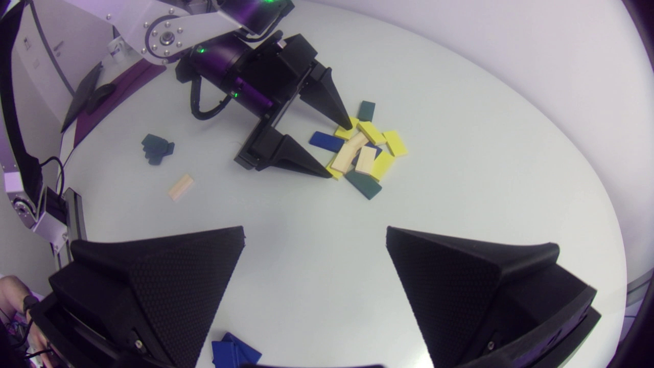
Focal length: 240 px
what's the real distance pixel (442, 50) to pixel (173, 152)
[A] 63.3 centimeters
[B] 104.5 centimeters
Answer: [A] 63.3 centimeters
what's the real distance pixel (331, 334) to pixel (421, 242)
[A] 16.8 centimeters
[B] 28.2 centimeters
Answer: [A] 16.8 centimeters
what's the real distance pixel (506, 205) to pixel (354, 235)
[A] 22.4 centimeters
[B] 10.3 centimeters
Answer: [A] 22.4 centimeters
Where along the depth axis is pixel (331, 334), counting from the camera?
[A] 58.9 centimeters
[B] 18.4 centimeters
[C] 27.1 centimeters
[D] 40.0 centimeters
Answer: [B] 18.4 centimeters
What distance is pixel (506, 205) from the camera at?
[A] 13.7 centimeters
[B] 24.5 centimeters
Answer: [B] 24.5 centimeters
Which of pixel (354, 235) and pixel (421, 242) is the camera farther from?
[A] pixel (354, 235)
[B] pixel (421, 242)
Answer: [A] pixel (354, 235)
For this image, determine the depth of pixel (442, 50).
[A] 84.3 centimeters
[B] 27.0 centimeters
[C] 47.7 centimeters
[D] 148.9 centimeters
Answer: [C] 47.7 centimeters
camera to pixel (173, 152) distance pls
[A] 31.5 centimeters
[B] 65.6 centimeters
Answer: [A] 31.5 centimeters
